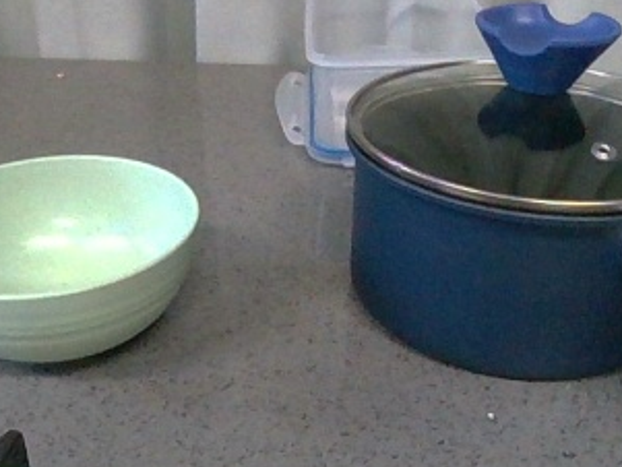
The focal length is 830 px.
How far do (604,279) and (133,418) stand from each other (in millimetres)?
196

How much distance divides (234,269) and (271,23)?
1.175 feet

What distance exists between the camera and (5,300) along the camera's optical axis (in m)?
0.306

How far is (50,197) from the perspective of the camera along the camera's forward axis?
1.373ft

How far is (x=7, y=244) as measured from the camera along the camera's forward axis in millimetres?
407

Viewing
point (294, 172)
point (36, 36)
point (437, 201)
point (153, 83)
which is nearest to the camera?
point (437, 201)

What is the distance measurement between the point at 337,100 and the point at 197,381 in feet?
0.826

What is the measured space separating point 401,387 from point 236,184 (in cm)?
21.8

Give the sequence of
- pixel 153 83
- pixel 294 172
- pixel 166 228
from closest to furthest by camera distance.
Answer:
pixel 166 228 → pixel 294 172 → pixel 153 83

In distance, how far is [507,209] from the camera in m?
0.312

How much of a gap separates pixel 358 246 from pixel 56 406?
0.507 feet

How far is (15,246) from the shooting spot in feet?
1.344

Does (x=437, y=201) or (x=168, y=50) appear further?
(x=168, y=50)

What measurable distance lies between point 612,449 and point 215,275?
0.208 metres

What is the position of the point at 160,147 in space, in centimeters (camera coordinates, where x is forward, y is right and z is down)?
(58.0, -10.6, -6.0)

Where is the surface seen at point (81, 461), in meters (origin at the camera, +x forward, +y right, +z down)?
(0.308, -0.088, 0.088)

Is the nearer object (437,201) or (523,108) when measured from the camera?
(437,201)

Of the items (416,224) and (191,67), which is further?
(191,67)

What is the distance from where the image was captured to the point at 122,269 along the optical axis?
16.44 inches

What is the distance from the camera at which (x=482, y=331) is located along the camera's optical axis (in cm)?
34.6

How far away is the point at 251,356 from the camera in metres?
0.369

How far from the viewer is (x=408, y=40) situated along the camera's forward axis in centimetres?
73.2

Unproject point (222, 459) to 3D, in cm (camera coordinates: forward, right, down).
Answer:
(31.1, -3.4, 8.7)
